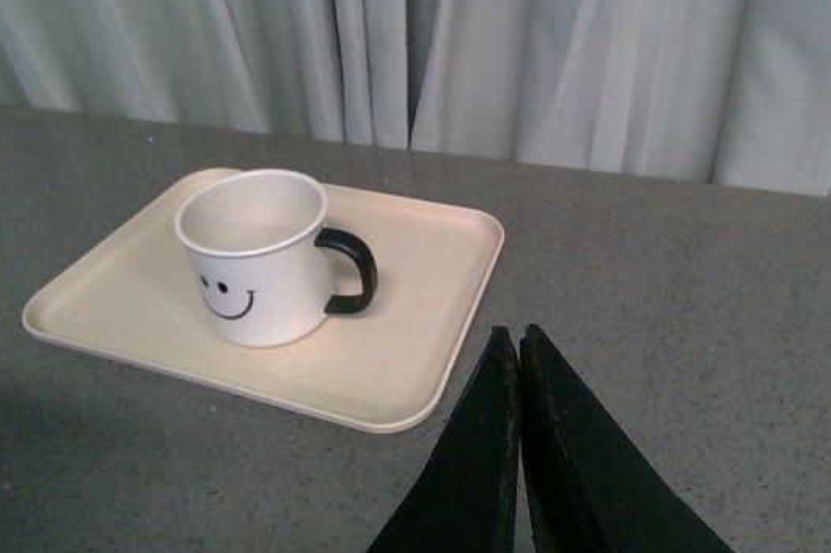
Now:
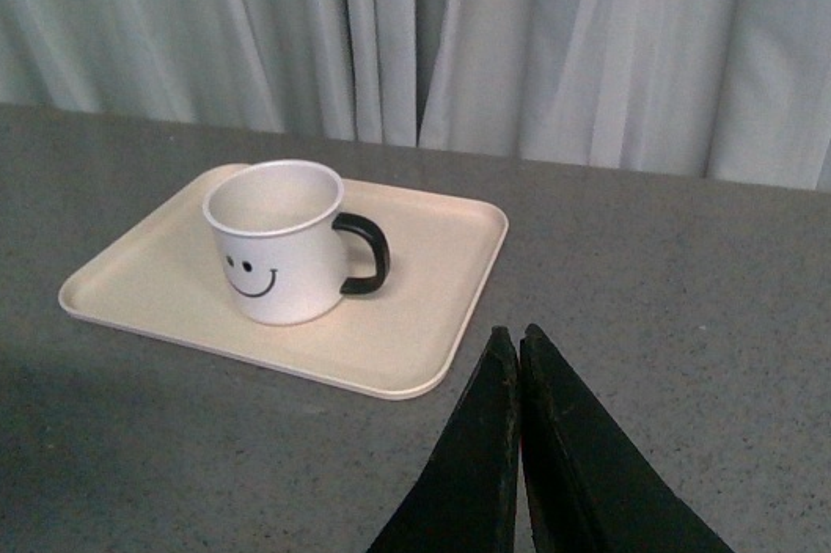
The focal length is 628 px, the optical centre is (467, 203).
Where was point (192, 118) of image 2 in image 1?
[173, 117]
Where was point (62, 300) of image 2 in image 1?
[25, 320]
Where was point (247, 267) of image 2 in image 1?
[222, 288]
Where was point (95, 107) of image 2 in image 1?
[71, 106]
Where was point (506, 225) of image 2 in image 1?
[502, 235]
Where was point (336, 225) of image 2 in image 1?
[319, 242]
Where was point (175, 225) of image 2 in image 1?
[151, 235]
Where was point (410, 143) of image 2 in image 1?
[402, 145]
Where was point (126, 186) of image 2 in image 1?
[101, 191]
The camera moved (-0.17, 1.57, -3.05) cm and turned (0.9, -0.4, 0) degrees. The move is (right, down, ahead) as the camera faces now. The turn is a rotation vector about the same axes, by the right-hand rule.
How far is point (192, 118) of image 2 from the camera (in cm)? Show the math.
In image 1: (173, 117)
Lens distortion: small
With the camera's turn undone = (173, 117) rotated by (-0.9, 0.4, 0) degrees = (179, 127)
Disparity in x = 179 - 192 = -13 px
Pixels from centre = 179 - 467 = -288 px
Depth = (focal length · move right - pixels from centre · move ahead) / disparity = (628 · (-0.17) - (-288) · (-3.05)) / (-13) = (-106.76 - 878.4) / (-13) = -985.16 / (-13) = 75.8 cm
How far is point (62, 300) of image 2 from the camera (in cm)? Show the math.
In image 1: (25, 320)
Lens distortion: small
With the camera's turn undone = (25, 320) rotated by (-0.9, 0.4, 0) degrees = (30, 330)
Disparity in x = 30 - 62 = -32 px
Pixels from centre = 30 - 467 = -437 px
Depth = (focal length · move right - pixels from centre · move ahead) / disparity = (628 · (-0.17) - (-437) · (-3.05)) / (-32) = (-106.76 - 1332.85) / (-32) = -1439.61 / (-32) = 45.0 cm
